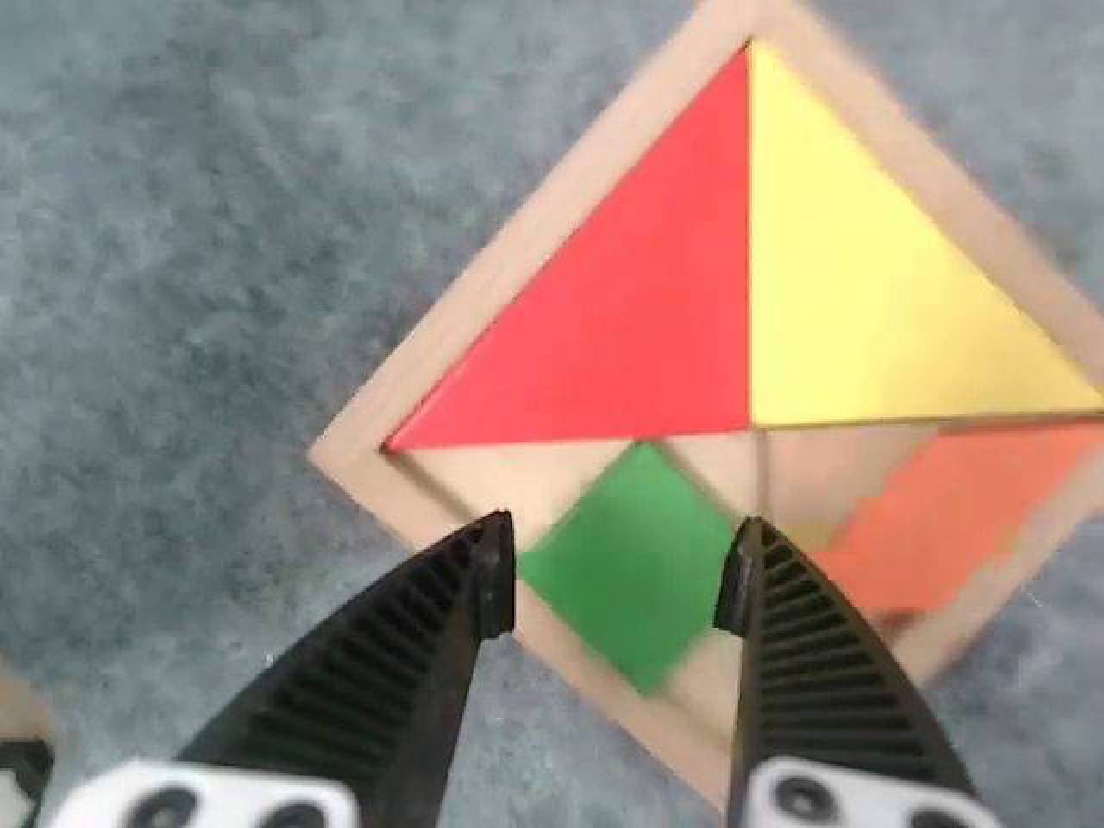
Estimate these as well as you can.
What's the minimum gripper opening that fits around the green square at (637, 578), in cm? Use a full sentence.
A grasp on the green square at (637, 578) requires a jaw opening of about 4 centimeters.
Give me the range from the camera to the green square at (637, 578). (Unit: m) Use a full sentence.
From the lens, the green square at (637, 578) is about 0.15 meters away.
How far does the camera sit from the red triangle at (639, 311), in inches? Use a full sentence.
The distance from the camera to the red triangle at (639, 311) is 6 inches.
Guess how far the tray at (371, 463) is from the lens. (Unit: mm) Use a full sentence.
Along the camera's viewing axis, the tray at (371, 463) is 149 millimeters out.
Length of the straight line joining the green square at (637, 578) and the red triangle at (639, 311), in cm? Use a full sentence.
distance from the green square at (637, 578) to the red triangle at (639, 311) is roughly 5 centimeters
